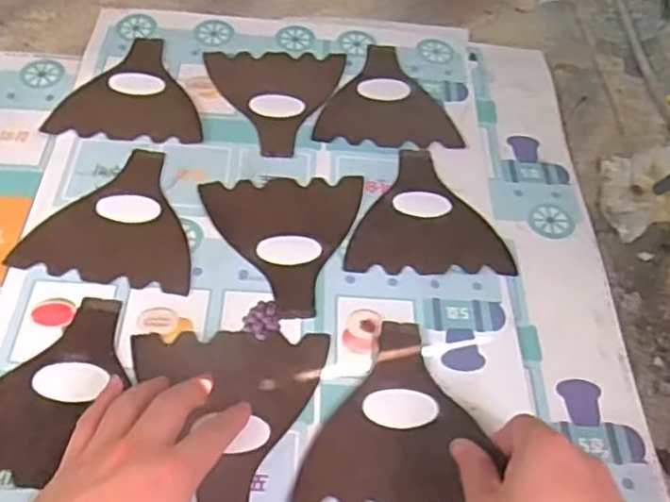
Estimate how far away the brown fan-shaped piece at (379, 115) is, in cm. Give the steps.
Edge pixels: (312, 132), (464, 145)
Real size ≈ 14.6 cm
Size in the image = √((464 − 312)² + (145 − 132)²) = 153 px
Focal length ≈ 660 px
Distance = focal length × real size ÷ size in the image = 660 × 14.6 ÷ 153 = 63.0 cm
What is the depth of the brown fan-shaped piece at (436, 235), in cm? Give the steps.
Edge pixels: (344, 265), (516, 265)
Real size ≈ 14.5 cm
Size in the image = 516 − 344 = 172 px
Distance = focal length × real size ÷ size in the image = 660 × 14.5 ÷ 172 = 55.6 cm
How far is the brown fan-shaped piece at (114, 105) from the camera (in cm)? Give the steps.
Edge pixels: (40, 127), (202, 138)
Real size ≈ 14.9 cm
Size in the image = √((202 − 40)² + (138 − 127)²) = 162 px
Distance = focal length × real size ÷ size in the image = 660 × 14.9 ÷ 162 = 60.7 cm
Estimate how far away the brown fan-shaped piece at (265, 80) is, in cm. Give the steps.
Edge pixels: (203, 60), (346, 60)
Real size ≈ 13.0 cm
Size in the image = 346 − 203 = 143 px
Distance = focal length × real size ÷ size in the image = 660 × 13.0 ÷ 143 = 60.0 cm
